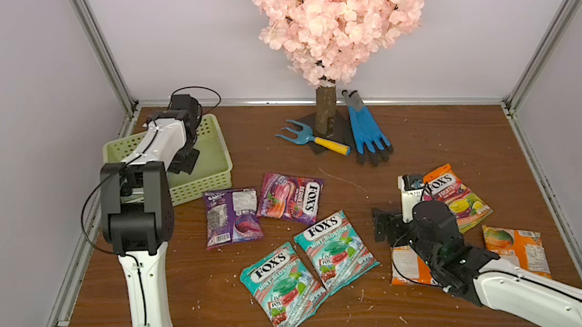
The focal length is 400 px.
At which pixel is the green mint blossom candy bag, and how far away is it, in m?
(336, 254), 0.908 m
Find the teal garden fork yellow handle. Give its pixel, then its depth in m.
(302, 138), 1.141 m
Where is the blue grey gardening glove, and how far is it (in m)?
(368, 140), 1.117 m
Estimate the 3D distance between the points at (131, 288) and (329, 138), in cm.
65.8
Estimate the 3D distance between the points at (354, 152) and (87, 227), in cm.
72.1
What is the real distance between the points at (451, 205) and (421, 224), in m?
0.36
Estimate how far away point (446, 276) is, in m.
0.64
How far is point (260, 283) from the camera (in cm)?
86.6
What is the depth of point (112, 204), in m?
0.60
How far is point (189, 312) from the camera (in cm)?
85.0
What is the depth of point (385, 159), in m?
1.10
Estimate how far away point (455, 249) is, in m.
0.67
